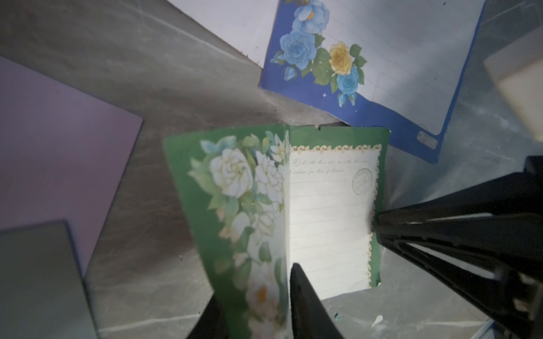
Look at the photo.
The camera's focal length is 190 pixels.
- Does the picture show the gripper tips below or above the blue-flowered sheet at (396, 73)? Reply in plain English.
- In the picture, the gripper tips are below the blue-flowered sheet at (396, 73).
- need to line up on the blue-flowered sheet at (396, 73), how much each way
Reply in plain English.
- Go 3.9in to the right and 3.2in up.
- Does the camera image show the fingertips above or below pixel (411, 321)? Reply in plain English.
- In the camera image, the fingertips are above pixel (411, 321).
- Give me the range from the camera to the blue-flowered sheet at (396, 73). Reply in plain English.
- That's 5.6in.
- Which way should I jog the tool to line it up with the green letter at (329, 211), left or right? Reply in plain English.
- Confirmed: right.
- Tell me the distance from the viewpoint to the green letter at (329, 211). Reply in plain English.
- I'd estimate 5.5in.
